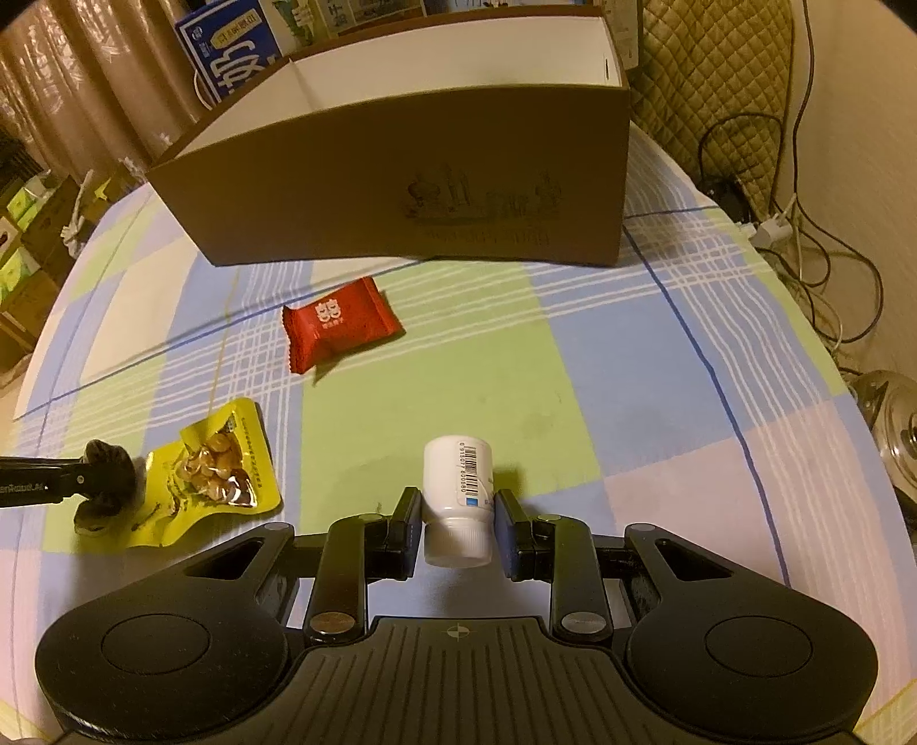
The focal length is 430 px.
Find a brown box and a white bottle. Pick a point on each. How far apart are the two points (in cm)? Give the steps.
Brown box: pixel (413, 189), depth ≈ 22.8 cm
White bottle: pixel (459, 496), depth ≈ 13.3 cm
Gap in the image plane ≈ 15.3 cm
Depth gap = 22.8 - 13.3 = 9.5 cm
Distance = sqrt(gap in the image plane^2 + depth gap^2) = sqrt(15.3^2 + 9.5^2) = 18.0 cm
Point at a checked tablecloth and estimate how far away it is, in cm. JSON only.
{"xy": [436, 379], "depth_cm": 23.1}
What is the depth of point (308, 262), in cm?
30.7
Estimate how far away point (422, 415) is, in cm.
22.2
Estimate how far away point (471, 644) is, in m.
0.05
